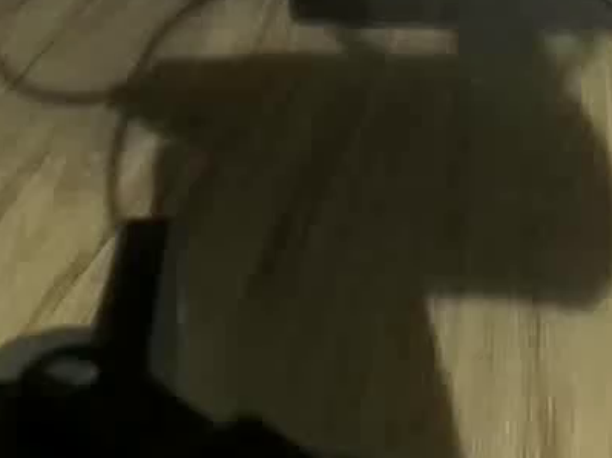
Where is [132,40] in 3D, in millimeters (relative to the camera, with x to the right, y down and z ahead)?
(-170, -186, 1092)

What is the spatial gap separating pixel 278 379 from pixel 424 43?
55.7cm

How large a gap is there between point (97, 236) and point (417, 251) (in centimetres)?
22.1

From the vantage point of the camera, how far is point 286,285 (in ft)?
2.410

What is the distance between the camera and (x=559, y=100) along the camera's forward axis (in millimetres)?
1013

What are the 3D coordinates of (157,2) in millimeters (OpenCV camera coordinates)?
(-160, -244, 1191)

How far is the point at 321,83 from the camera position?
1.023 meters

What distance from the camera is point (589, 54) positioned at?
3.659ft

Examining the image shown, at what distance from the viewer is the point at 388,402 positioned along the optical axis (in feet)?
2.099

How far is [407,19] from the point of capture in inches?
46.39

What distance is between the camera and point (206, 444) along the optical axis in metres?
0.096

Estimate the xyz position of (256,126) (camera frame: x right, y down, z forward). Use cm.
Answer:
(-4.1, -8.6, 93.4)

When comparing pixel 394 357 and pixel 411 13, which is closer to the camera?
pixel 394 357

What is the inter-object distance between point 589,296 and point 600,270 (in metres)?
0.034

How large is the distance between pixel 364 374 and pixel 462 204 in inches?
8.67

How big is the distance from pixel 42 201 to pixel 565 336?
0.376 m

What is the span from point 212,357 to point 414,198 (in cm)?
24.2

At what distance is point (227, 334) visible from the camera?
686 millimetres

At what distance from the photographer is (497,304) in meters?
0.729
